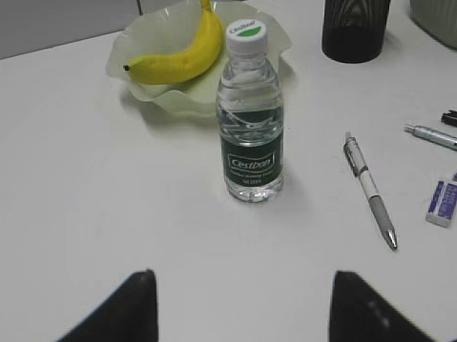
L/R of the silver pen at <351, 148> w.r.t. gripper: right
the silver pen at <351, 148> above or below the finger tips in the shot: above
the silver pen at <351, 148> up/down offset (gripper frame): down: 2.8 in
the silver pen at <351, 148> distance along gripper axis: 14.5 in
